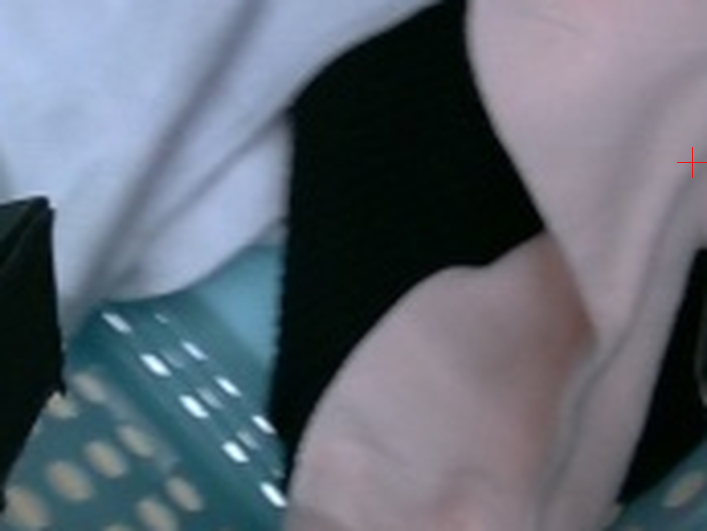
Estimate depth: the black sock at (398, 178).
0.176m.
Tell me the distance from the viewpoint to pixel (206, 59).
0.177m.
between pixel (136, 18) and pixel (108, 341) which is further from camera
Pixel (108, 341).
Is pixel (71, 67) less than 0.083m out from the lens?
No.
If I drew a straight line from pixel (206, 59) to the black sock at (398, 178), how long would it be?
0.046m.
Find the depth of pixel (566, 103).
0.165m.
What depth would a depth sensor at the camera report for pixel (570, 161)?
0.157m.
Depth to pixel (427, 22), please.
0.176m.
